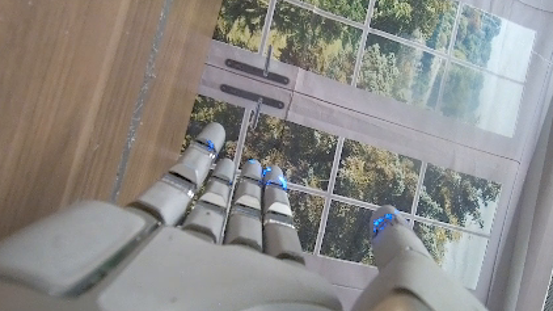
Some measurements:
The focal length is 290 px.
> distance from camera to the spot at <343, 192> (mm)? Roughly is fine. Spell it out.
six hundred eight millimetres
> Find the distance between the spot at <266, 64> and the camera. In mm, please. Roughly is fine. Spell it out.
five hundred ninety-four millimetres
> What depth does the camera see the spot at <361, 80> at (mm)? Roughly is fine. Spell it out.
six hundred nineteen millimetres
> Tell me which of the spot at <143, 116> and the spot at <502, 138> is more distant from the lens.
the spot at <502, 138>
